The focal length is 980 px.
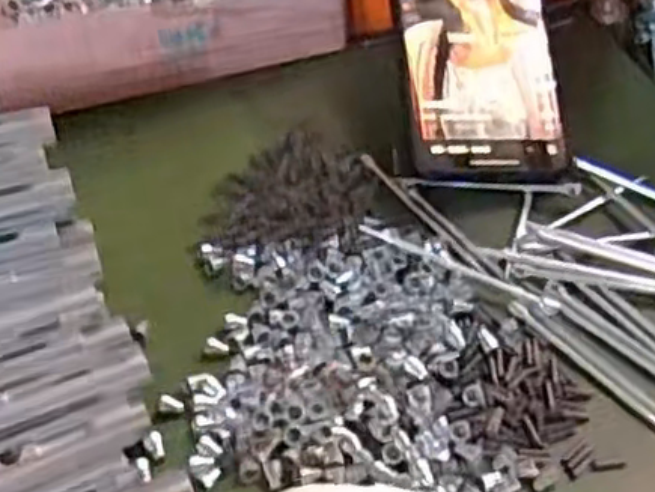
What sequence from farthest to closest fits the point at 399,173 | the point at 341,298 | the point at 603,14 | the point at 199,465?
the point at 603,14
the point at 399,173
the point at 341,298
the point at 199,465

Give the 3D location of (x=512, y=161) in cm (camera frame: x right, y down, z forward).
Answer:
(8.4, -3.8, 43.3)

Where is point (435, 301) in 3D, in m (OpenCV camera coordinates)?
(0.045, 0.023, 0.401)

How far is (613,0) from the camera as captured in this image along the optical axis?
1.693 ft

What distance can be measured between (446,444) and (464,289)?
0.073 m

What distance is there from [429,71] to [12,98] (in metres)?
0.187

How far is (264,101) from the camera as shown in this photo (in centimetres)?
47.8

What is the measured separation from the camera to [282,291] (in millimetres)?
408

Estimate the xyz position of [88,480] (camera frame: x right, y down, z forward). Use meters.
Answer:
(-0.082, 0.081, 0.351)

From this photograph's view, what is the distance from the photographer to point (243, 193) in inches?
17.31

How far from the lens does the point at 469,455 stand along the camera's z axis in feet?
1.179

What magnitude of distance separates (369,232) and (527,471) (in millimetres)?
124

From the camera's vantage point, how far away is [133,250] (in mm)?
424

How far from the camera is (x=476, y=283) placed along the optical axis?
40.9 cm

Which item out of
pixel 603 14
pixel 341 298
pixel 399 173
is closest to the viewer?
pixel 341 298

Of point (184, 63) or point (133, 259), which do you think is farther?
point (184, 63)

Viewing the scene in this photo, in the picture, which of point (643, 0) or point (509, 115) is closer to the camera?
point (509, 115)

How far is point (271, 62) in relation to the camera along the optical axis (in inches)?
19.11

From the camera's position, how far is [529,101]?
0.444 m

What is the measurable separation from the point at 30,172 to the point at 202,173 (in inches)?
3.03

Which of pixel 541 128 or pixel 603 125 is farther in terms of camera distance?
pixel 603 125

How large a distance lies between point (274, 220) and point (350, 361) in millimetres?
77

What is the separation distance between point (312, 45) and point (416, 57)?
66 mm
